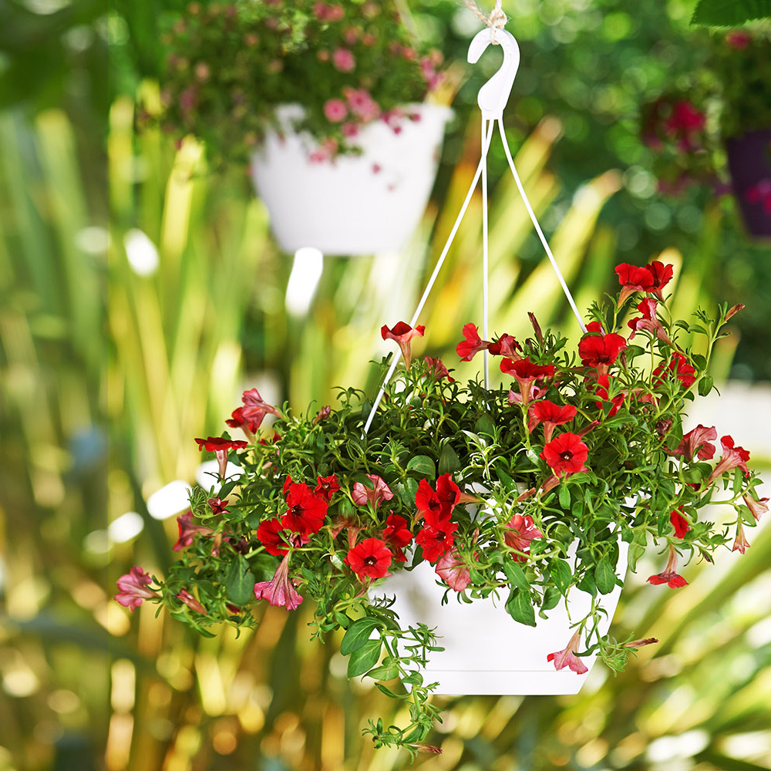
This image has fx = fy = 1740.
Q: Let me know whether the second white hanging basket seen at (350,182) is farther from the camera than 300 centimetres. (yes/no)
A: No
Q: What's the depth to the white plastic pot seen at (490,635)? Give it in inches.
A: Somewhere near 64.5 inches.
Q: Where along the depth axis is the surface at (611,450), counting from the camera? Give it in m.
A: About 1.598 metres.
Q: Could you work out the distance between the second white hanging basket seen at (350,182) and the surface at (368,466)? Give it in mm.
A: ~607 millimetres
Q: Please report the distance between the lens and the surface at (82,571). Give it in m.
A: The depth is 3.401 metres.
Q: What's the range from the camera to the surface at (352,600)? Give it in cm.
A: About 159.2 centimetres.
